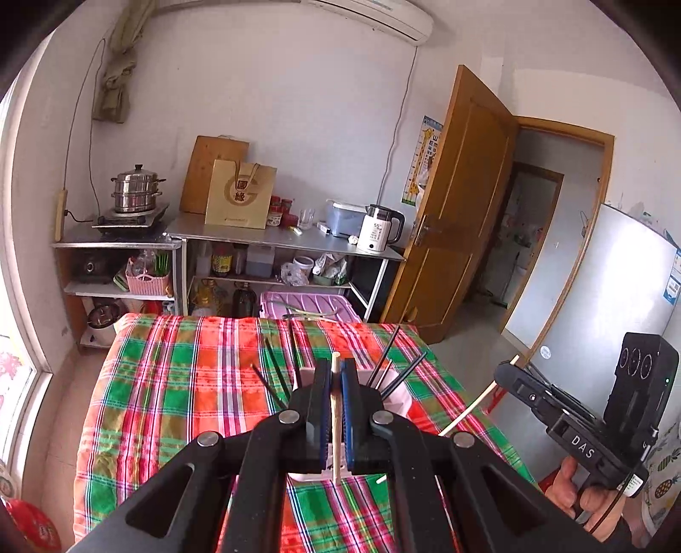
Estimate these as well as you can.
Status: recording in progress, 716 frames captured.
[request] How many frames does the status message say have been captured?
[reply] The status message says 716 frames have been captured.
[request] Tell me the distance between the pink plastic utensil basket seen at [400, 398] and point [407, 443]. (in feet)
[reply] 1.0 ft.
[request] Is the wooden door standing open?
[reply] Yes, it's open.
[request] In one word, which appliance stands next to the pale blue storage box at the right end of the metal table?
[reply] Kettle
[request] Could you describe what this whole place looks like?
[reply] It is a home kitchen or dining area with plain white walls and a table covered in a bright red and green plaid cloth. Metal shelving along the back wall holds a steamer pot, a paper bag, jars and other kitchen items. Black gripper arms reach in from the bottom, and a hand holds another black device on the right.
